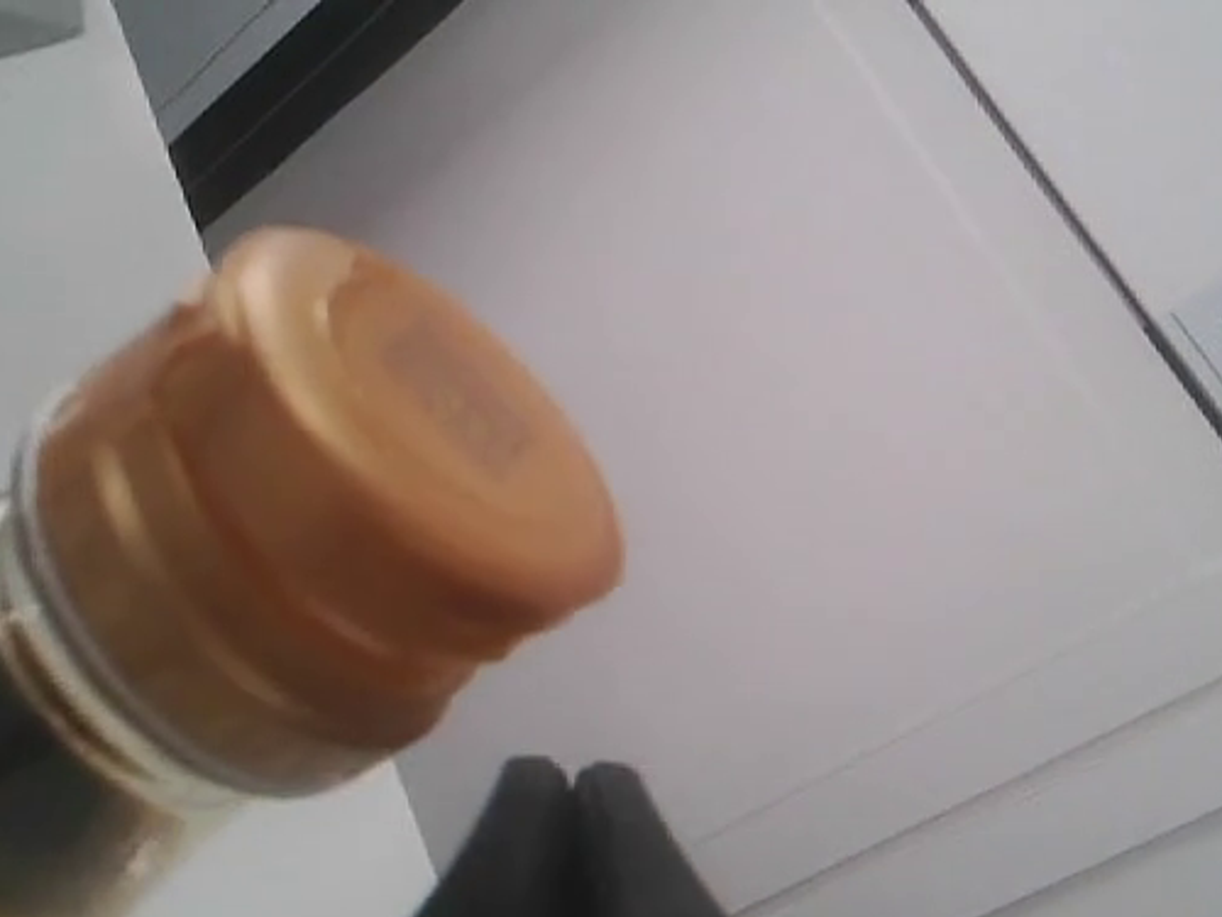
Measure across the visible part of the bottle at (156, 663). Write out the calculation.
Physical size ≈ 3.4 cm
Edge pixels: (12, 478), (261, 799)
Apparent size = √((261 − 12)² + (799 − 478)²) = 406 px
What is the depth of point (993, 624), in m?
0.832
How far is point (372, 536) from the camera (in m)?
0.087
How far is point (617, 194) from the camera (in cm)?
106.0
